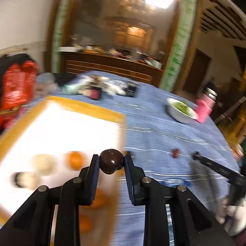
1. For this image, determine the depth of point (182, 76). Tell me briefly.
Point (182, 76) sits 118.6 centimeters from the camera.
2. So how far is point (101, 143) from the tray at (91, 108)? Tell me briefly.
From point (101, 143) to the tray at (91, 108) it is 10.4 centimeters.
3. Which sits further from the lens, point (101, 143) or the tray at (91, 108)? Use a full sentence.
In terms of distance to the camera, between the tray at (91, 108) and point (101, 143) the larger belongs to the tray at (91, 108).
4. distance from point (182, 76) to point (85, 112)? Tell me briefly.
Going straight from point (182, 76) to point (85, 112) covers 131.3 centimeters.
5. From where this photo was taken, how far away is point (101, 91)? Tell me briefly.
Point (101, 91) appears at a camera distance of 40.8 centimeters.
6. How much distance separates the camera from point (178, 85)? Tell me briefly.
The distance from the camera to point (178, 85) is 127.7 centimeters.
